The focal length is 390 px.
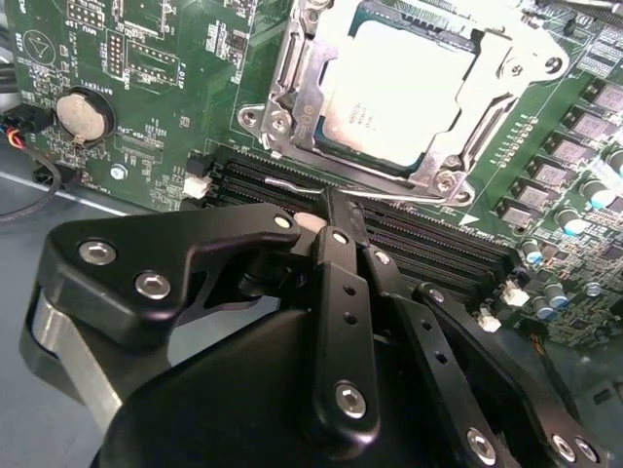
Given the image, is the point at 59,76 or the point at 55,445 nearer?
the point at 55,445

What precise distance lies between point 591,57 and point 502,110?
31 mm

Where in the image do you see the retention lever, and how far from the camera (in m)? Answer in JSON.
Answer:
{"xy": [291, 183], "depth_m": 0.168}

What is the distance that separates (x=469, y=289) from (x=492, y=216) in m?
0.040

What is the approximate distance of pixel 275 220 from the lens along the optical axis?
10.9cm

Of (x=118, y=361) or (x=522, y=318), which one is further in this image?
(x=522, y=318)

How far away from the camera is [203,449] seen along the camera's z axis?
53 mm

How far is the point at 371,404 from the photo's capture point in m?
0.064

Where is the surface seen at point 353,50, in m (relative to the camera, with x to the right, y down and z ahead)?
(0.015, -0.061, 0.129)

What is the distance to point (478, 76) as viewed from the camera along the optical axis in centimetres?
13.0

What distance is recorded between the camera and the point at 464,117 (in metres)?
0.139

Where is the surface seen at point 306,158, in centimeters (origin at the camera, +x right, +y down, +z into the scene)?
(-0.2, -3.1, 16.1)

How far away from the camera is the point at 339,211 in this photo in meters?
0.138

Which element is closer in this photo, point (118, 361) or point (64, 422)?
point (118, 361)

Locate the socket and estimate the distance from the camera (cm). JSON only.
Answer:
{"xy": [291, 87], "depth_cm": 14.0}

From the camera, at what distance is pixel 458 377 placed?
81mm

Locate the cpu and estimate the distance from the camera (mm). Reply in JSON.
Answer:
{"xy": [399, 93], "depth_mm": 135}

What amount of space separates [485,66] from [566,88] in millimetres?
33

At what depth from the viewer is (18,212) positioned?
157mm

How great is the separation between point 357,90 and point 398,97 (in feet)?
0.048
